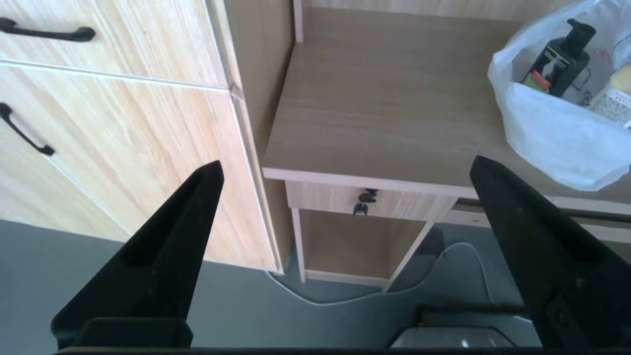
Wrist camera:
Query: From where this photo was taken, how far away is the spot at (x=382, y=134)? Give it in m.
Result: I'd estimate 0.543 m.
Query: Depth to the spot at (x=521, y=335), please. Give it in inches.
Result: It's about 40.4 in away.
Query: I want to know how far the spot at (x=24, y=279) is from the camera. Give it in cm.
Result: It's 114.5 cm away.
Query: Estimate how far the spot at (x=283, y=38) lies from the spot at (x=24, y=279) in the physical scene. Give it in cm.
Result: I'd say 124.8 cm.
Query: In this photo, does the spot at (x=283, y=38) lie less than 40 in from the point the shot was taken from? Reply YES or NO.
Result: YES
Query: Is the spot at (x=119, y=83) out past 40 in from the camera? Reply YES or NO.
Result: NO
